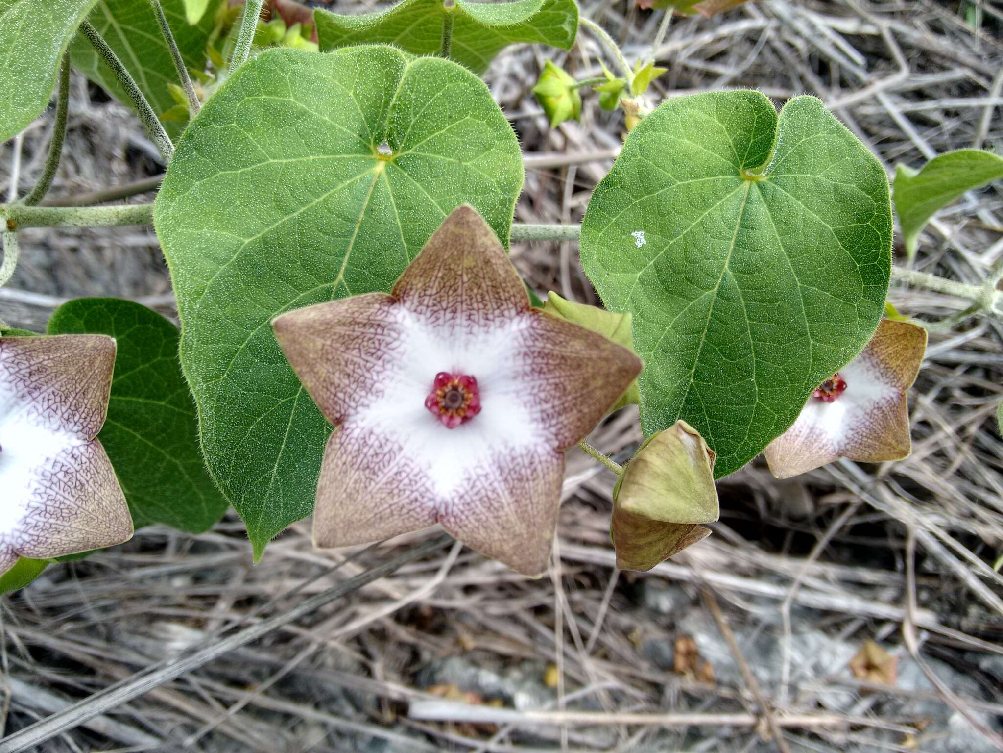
- Determine the physical width of the green leaf located at (310, 234).
- My estimate is 60 mm.
- Determine the physical width of the purple-brown flower located at (451, 402).
- My estimate is 52 mm.
